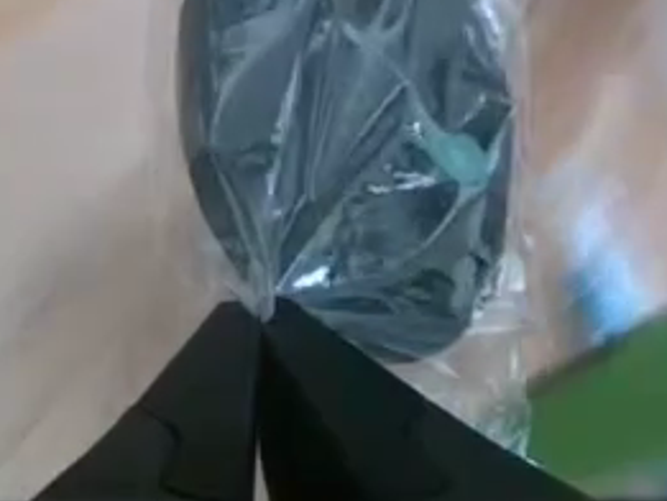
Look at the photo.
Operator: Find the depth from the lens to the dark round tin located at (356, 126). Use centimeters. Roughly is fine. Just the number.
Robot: 12
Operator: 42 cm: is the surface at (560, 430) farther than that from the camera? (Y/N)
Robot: N.
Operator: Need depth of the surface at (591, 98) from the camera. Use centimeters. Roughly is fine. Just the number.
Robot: 28
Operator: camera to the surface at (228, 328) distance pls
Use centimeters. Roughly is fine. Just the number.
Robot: 10
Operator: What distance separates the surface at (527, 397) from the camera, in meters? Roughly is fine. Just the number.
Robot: 0.18
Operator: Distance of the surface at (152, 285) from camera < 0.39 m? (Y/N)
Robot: Y.
